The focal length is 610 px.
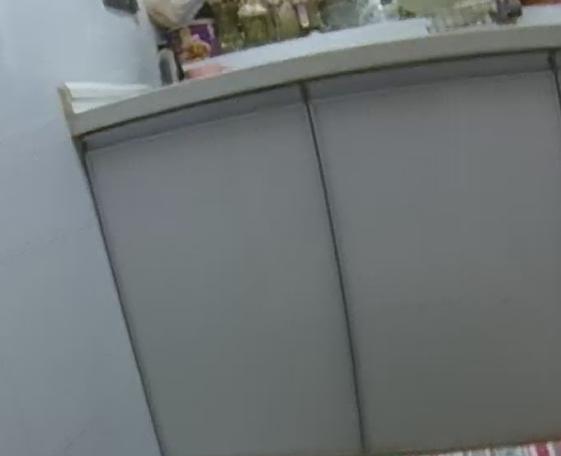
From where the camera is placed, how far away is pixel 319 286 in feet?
3.220

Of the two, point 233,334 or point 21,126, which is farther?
point 233,334

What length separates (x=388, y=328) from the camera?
98.2 cm

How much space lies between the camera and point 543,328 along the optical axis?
37.70 inches

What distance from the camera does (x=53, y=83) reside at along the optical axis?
3.026 feet

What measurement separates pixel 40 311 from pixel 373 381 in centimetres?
54.6

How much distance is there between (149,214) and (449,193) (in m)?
0.476

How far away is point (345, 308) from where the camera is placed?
0.985 metres

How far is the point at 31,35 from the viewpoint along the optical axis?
2.902 feet

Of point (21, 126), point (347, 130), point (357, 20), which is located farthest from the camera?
point (357, 20)

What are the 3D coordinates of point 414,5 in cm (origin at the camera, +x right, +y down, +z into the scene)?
(29.9, -48.8, 125.6)

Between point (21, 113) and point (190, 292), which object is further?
point (190, 292)

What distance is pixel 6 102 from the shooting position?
0.795m

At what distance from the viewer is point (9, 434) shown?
26.52 inches

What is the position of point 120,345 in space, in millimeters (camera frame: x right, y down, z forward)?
(-264, 192, 984)

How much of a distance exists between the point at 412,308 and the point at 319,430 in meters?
0.266

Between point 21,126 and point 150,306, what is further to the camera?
point 150,306

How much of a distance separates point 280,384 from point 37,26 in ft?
2.355

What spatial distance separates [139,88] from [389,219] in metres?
0.598

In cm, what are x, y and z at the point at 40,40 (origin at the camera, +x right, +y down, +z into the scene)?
(-36.7, -31.5, 90.6)

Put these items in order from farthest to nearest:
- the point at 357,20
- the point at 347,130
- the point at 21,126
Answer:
the point at 357,20 > the point at 347,130 > the point at 21,126

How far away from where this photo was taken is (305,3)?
1.428 meters

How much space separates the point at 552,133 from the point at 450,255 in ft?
0.857
